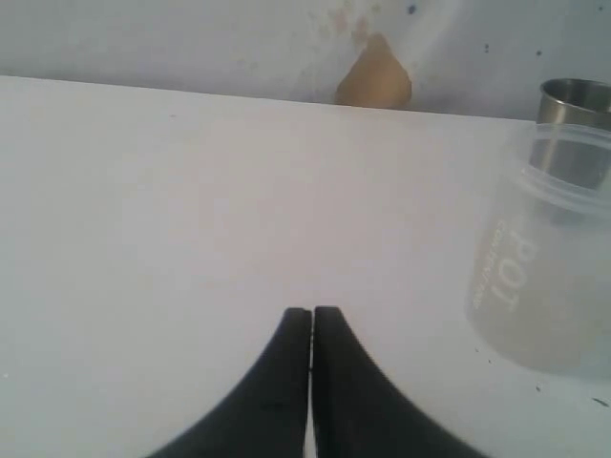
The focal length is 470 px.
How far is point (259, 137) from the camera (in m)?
0.587
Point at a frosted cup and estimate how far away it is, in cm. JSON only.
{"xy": [539, 291], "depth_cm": 28.1}
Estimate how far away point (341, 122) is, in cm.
64.7
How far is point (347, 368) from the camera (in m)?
0.085
